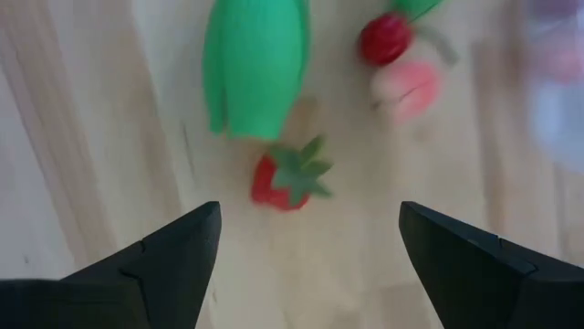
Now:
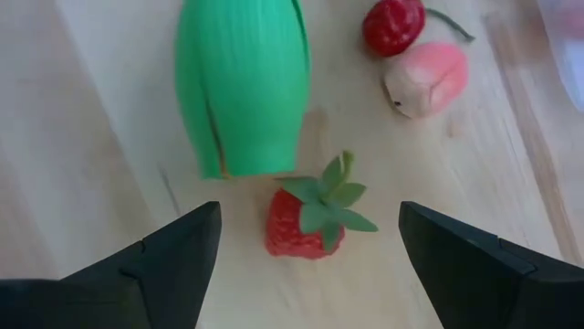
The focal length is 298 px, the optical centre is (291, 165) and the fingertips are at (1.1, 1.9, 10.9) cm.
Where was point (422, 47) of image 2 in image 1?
[403, 62]
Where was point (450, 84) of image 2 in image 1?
[416, 97]
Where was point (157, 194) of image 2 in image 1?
[176, 141]
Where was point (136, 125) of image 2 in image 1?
[169, 84]
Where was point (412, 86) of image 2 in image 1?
[386, 93]
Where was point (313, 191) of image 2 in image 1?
[291, 160]
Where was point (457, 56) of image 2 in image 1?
[429, 75]
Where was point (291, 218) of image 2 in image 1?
[269, 175]
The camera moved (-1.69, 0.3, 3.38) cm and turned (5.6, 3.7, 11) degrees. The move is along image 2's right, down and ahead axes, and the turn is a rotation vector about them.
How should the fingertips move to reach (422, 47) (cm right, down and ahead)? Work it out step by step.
Same point in image 1: (403, 62)
Lens distortion: small
Corrected for the turn = (403, 62) rotated by (-5.6, -3.7, -11) degrees = (361, 79)
Parallax in x = 361 − 422 = -61 px
Pixels from centre = 361 − 291 = 70 px
Depth = (focal length × move right − pixels from centre × move ahead) / parallax = (298 × (-1.69) − 70 × 3.38) / (-61) = (-503.62 − 236.6) / (-61) = -740.22 / (-61) = 12.1 cm
Right of the camera = (x − centre x) × depth / focal length = (422 − 291) × 12.1 / 298 = 5.3 cm
Down from the camera = (y − centre y) × depth / focal length = (47 − 165) × 12.1 / 298 = -4.8 cm
From the fingertips = (right, down, depth) − fingertips = (5.3, -4.8, 12.1) − (1.1, 1.9, 10.9) = (4.2, -6.7, 1.2) cm
Would the fingertips close on that exact spot? no
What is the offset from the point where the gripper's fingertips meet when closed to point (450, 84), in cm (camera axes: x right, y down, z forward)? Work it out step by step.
Same point in image 1: (416, 97)
Lens distortion: small
Corrected for the turn = (416, 97) rotated by (-5.6, -3.7, -11) degrees = (380, 108)
Parallax in x = 380 − 450 = -70 px
Pixels from centre = 380 − 291 = 89 px
Depth = (focal length × move right − pixels from centre × move ahead) / parallax = (298 × (-1.69) − 89 × 3.38) / (-70) = (-503.62 − 300.82) / (-70) = -804.44 / (-70) = 11.5 cm
Right of the camera = (x − centre x) × depth / focal length = (450 − 291) × 11.5 / 298 = 6.1 cm
Down from the camera = (y − centre y) × depth / focal length = (84 − 165) × 11.5 / 298 = -3.1 cm
From the fingertips = (right, down, depth) − fingertips = (6.1, -3.1, 11.5) − (1.1, 1.9, 10.9) = (5.0, -5.0, 0.6) cm
Would the fingertips close on that exact spot? no
